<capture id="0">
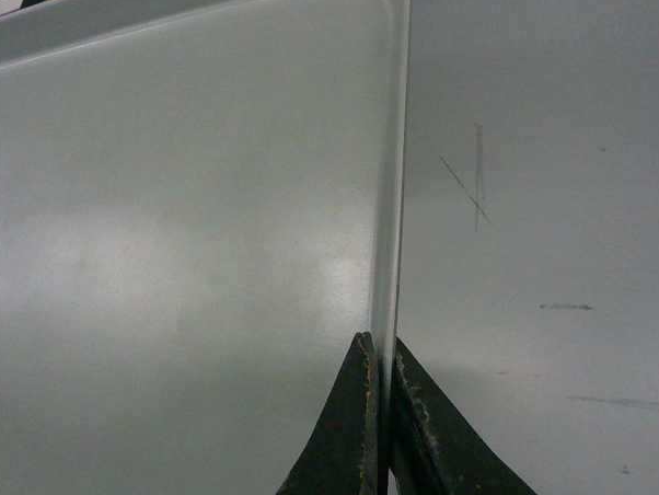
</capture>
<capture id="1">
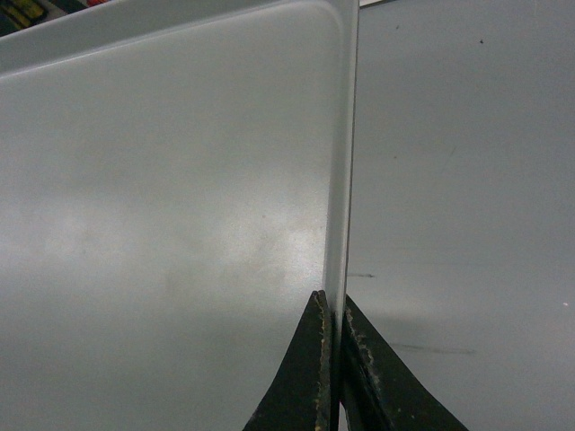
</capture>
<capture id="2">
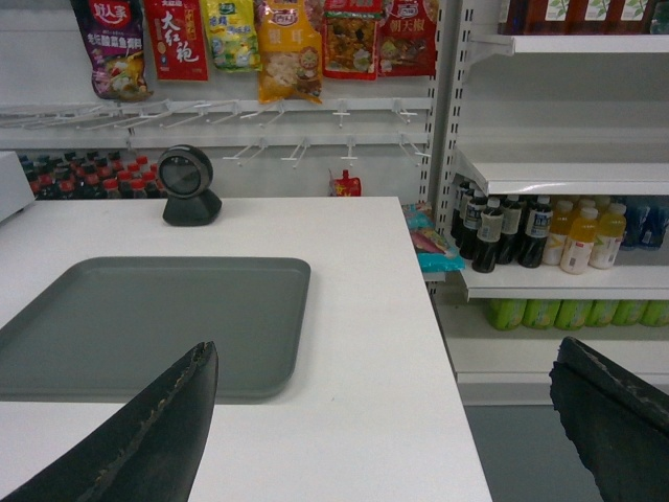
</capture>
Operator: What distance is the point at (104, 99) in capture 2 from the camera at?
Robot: 1.176 m
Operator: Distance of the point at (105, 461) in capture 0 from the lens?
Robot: 0.122 m
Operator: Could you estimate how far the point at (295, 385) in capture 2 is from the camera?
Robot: 0.424 m
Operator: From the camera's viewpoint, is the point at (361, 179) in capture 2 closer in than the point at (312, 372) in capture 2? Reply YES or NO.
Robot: NO
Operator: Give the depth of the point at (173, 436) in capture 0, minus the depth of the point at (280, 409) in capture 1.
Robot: 0.056 m
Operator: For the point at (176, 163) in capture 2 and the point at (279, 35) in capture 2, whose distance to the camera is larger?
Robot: the point at (279, 35) in capture 2
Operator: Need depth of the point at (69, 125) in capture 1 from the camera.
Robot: 0.171 m
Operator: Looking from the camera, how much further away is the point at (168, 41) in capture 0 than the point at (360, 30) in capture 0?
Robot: 0.027 m
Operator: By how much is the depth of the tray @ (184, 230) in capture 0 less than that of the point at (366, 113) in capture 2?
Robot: 1.071 m
